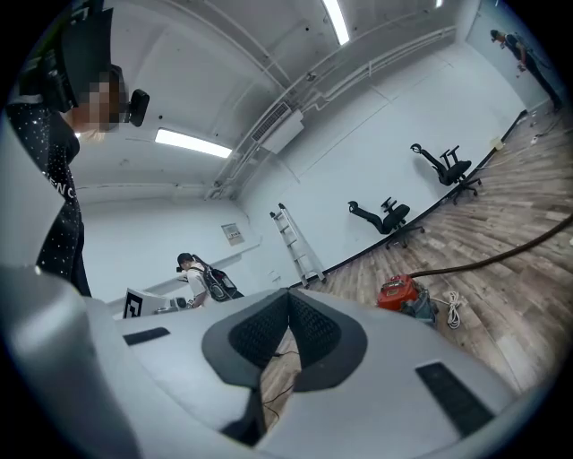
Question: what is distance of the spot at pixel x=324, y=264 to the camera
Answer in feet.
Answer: It's 10.2 feet away.

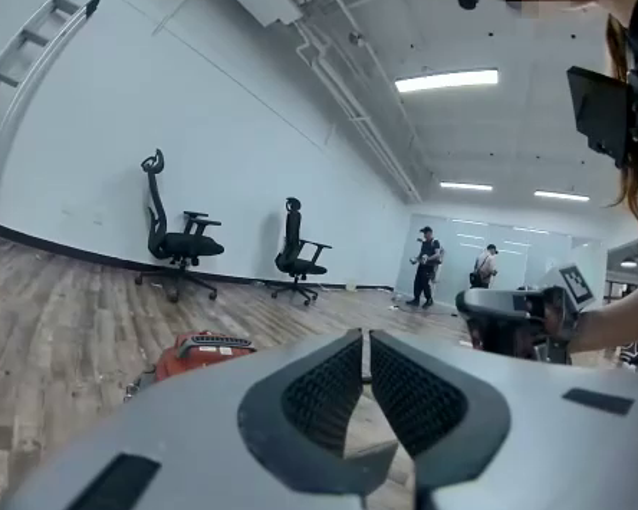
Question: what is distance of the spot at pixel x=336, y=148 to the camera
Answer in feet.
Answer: It's 11.6 feet away.

